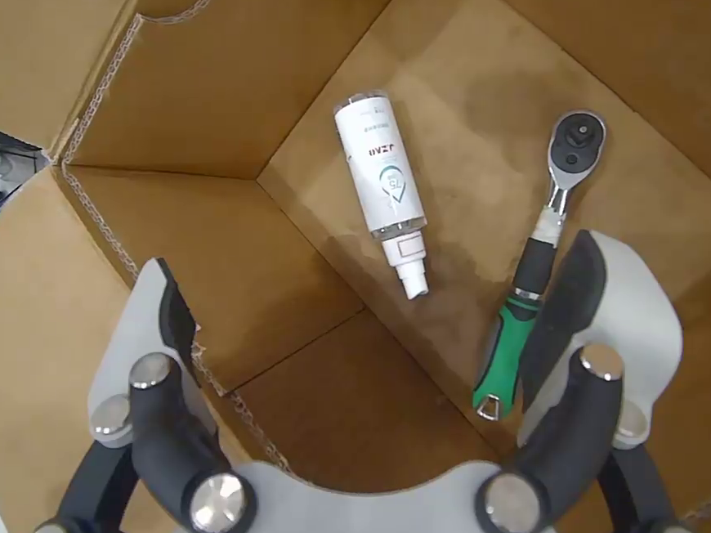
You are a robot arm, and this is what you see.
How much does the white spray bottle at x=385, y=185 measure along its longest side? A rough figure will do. It measures roughly 5 in.
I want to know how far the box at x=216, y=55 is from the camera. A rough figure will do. Estimated at 8 in.
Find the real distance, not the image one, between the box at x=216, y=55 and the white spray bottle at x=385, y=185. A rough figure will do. It's about 5 in.
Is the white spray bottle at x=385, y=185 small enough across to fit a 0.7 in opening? no
